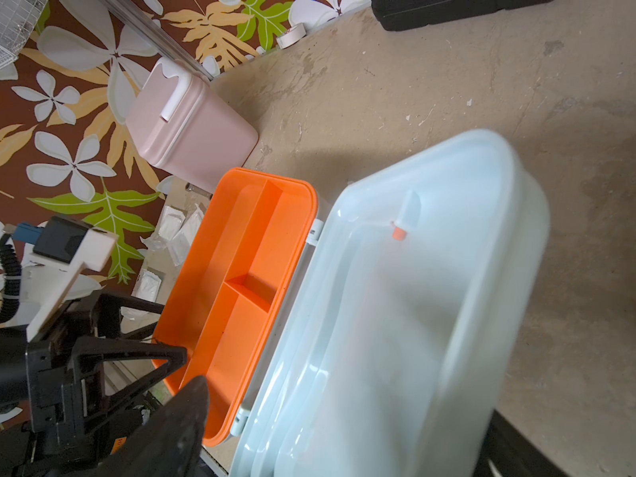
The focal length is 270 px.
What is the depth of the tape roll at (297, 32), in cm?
54.0
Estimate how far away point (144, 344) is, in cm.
22.4
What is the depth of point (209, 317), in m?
0.278
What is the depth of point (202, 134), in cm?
46.0
